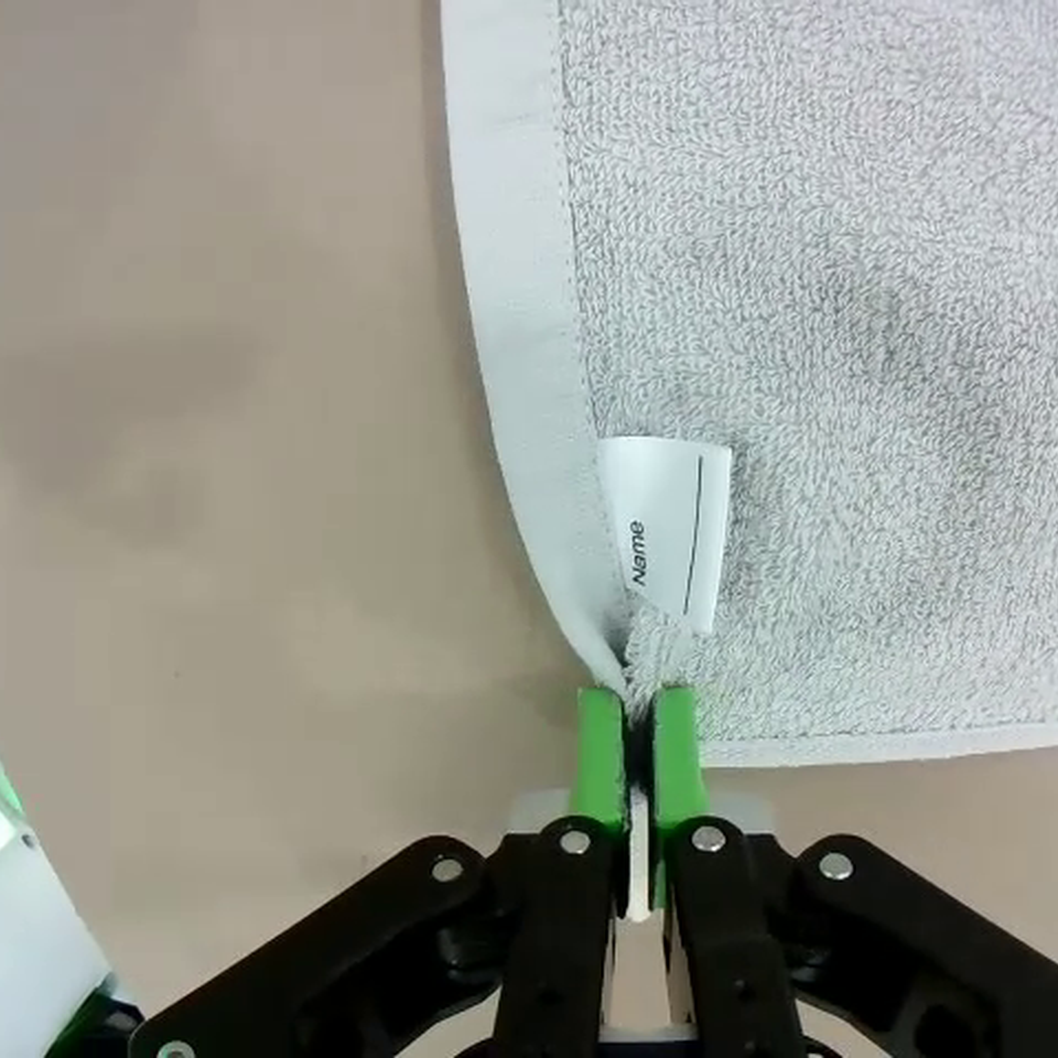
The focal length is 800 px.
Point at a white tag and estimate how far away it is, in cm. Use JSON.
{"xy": [668, 530], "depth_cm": 14.5}
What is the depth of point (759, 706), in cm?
16.4
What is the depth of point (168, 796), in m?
0.185
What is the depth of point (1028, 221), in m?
0.122
